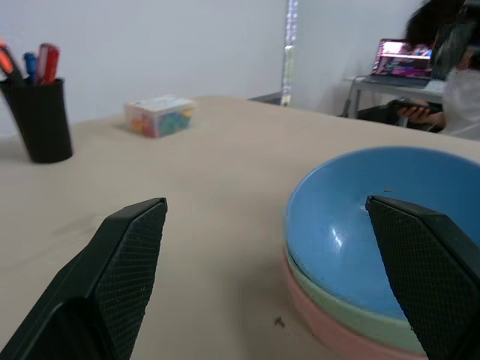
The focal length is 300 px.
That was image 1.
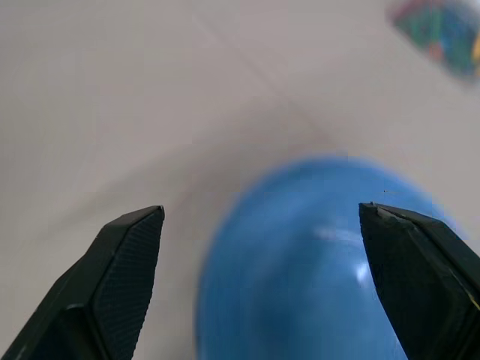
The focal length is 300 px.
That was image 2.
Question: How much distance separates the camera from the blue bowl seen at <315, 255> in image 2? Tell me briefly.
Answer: The depth is 6.7 inches.

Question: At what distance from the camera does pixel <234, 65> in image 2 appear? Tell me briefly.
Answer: 9.4 inches or so.

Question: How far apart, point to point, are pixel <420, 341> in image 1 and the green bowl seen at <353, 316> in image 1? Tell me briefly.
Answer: The distance is about 2.6 inches.

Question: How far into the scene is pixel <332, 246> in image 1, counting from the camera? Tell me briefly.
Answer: It's 8.7 inches away.

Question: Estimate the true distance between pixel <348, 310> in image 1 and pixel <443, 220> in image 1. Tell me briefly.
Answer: About 3.1 inches.

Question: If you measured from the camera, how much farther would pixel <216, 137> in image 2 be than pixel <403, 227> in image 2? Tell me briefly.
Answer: I'd say 5.2 inches.

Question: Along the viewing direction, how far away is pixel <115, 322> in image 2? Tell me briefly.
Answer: About 2.5 inches.

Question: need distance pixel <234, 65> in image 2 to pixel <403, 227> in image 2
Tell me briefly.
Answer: About 7.9 inches.

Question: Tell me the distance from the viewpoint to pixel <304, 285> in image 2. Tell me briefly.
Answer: I'd estimate 6.5 inches.

